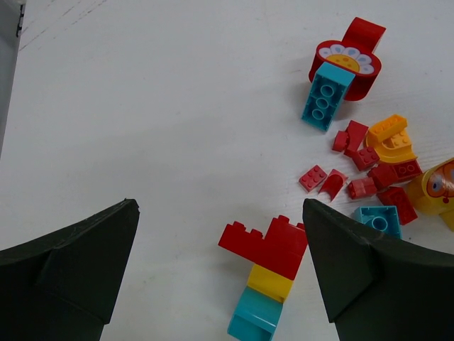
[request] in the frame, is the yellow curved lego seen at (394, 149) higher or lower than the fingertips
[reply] Higher.
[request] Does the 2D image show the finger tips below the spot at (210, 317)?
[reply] No.
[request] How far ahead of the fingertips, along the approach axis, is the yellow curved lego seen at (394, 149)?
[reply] ~4 inches.
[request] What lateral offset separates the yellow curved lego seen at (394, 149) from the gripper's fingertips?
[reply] Right 7 inches.
